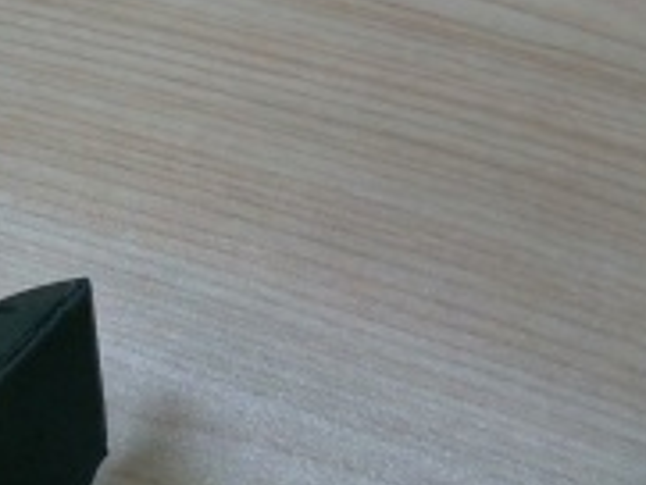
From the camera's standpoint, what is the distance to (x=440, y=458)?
0.100 metres

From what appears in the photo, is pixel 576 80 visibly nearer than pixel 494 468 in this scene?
No

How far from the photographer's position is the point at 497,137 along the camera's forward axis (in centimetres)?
12.3

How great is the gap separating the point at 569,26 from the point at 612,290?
5.1cm

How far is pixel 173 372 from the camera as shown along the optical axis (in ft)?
0.358

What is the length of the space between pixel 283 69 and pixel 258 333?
0.160 feet

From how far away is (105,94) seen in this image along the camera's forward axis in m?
0.136

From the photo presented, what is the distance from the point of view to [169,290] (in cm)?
11.6

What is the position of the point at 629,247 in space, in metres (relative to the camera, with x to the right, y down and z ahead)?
(0.045, 0.001, 0.111)

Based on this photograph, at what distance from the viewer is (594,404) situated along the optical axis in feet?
0.330

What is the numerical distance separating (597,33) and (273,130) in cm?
5.8

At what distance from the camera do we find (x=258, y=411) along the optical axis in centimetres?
10.5

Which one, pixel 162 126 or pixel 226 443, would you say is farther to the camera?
pixel 162 126

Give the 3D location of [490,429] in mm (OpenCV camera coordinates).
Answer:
(22, 25, 101)

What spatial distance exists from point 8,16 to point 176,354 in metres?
0.078

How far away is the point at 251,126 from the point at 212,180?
12 mm

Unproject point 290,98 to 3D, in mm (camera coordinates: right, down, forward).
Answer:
(-5, -24, 131)

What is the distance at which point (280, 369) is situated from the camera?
108mm

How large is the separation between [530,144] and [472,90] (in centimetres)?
1.4

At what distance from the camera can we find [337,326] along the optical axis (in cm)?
11.0

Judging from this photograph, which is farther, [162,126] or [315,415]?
[162,126]
